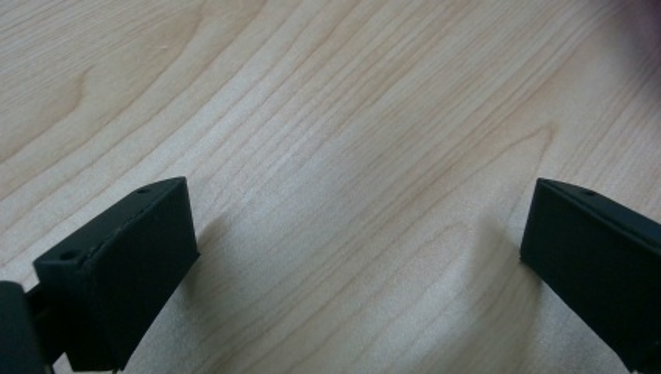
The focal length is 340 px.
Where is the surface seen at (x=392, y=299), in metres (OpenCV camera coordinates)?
(0.017, 0.031, 0.091)

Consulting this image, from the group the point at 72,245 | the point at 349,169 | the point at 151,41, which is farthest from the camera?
the point at 151,41

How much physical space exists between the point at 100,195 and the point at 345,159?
0.252 feet

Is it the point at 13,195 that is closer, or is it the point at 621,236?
the point at 621,236

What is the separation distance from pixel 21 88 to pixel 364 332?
0.144 meters

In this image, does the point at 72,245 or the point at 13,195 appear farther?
the point at 13,195

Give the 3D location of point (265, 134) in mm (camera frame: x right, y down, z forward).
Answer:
(-21, -17, 113)

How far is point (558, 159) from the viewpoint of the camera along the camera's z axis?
10.9cm

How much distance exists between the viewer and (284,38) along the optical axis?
0.130m

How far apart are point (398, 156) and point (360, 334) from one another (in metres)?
0.054

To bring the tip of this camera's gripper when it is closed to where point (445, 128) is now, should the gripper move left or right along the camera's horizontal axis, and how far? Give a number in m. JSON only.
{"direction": "right", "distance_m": 0.029}

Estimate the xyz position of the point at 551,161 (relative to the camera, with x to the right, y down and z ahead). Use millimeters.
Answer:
(71, -8, 109)

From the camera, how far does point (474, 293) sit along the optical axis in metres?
0.092

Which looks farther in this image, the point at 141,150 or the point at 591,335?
the point at 141,150

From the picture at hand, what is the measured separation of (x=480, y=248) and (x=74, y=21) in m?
0.172

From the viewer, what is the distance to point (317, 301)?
91 millimetres

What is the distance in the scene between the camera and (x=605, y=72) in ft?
0.404

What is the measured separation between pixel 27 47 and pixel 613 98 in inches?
8.53

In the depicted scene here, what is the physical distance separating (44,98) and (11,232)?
0.162ft

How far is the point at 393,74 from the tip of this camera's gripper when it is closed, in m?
0.051

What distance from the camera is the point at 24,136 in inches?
4.43

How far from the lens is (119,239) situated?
0.061 m

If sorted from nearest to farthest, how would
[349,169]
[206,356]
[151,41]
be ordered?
1. [206,356]
2. [349,169]
3. [151,41]

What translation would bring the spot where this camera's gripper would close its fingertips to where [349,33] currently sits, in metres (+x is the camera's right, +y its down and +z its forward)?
(-0.002, -0.067, 0.017)

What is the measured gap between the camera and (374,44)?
128 mm

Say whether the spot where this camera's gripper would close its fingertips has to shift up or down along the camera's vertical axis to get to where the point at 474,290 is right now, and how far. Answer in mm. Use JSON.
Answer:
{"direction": "down", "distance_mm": 21}

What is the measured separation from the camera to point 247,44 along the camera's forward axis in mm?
129
